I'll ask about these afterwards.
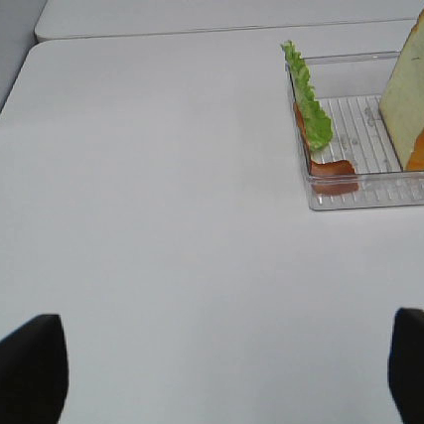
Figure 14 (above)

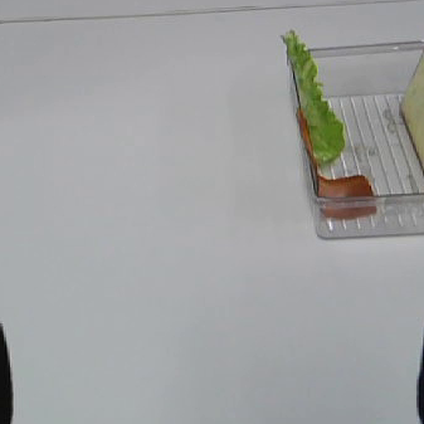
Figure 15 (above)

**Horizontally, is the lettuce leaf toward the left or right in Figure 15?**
right

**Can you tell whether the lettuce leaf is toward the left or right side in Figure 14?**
right

